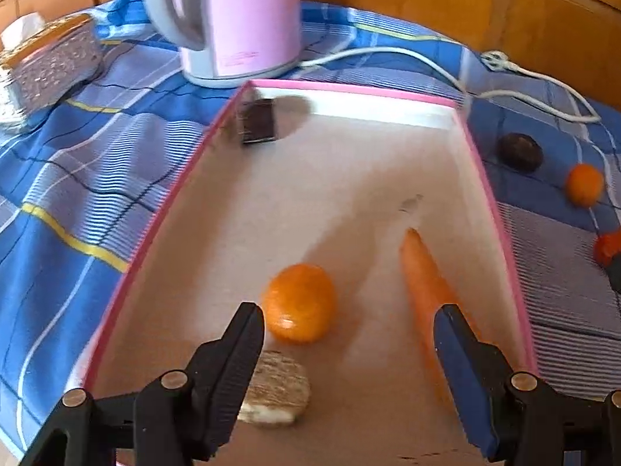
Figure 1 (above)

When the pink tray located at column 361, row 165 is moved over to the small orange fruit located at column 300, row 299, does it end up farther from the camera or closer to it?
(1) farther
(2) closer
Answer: (2) closer
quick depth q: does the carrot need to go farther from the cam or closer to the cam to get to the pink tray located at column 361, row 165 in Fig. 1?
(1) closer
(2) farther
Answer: (2) farther
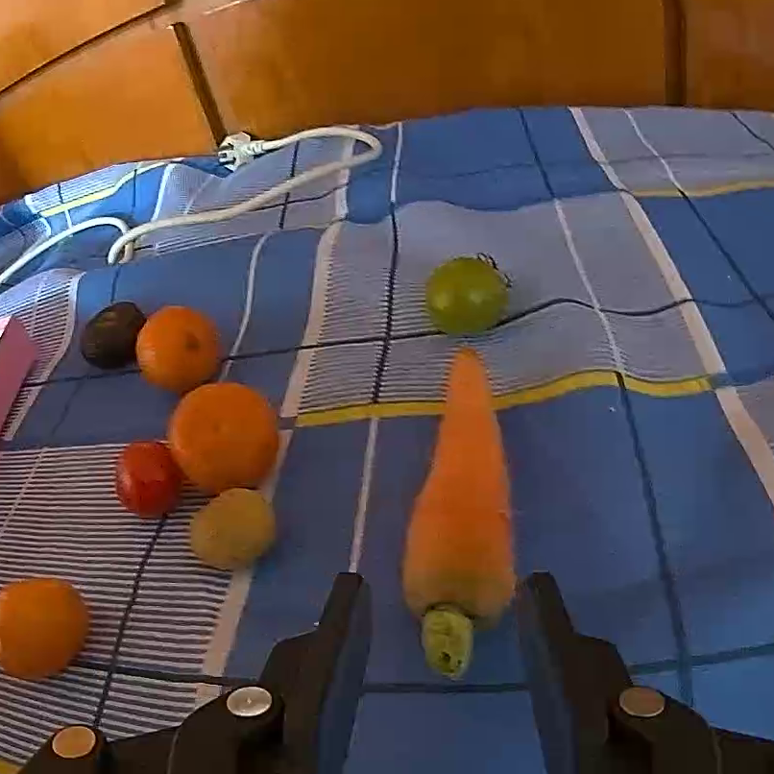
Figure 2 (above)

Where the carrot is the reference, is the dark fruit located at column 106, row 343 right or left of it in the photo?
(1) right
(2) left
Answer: (2) left
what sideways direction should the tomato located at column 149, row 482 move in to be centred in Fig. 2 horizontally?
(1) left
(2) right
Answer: (2) right
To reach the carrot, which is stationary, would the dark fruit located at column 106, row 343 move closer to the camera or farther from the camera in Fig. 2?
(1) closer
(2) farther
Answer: (1) closer
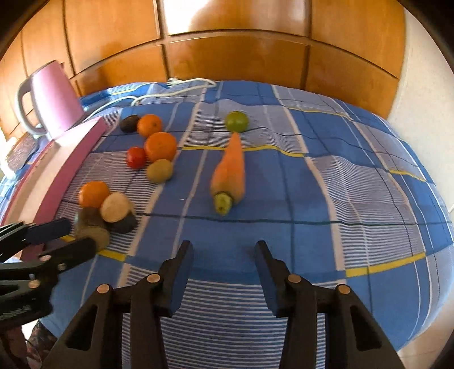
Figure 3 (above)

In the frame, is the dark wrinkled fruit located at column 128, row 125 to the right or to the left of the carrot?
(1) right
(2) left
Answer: (2) left
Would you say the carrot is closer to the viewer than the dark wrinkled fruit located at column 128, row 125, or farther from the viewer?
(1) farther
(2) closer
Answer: (2) closer
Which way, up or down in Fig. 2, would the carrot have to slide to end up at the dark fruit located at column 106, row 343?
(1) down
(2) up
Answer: (2) up
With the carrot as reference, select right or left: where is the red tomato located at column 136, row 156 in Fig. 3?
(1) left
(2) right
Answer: (1) left
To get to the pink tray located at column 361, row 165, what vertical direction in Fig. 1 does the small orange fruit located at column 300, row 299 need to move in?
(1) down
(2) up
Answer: (2) up
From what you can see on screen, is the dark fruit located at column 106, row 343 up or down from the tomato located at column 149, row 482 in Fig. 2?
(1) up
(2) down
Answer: (1) up
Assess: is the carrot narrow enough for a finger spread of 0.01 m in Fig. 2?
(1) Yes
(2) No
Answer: (2) No
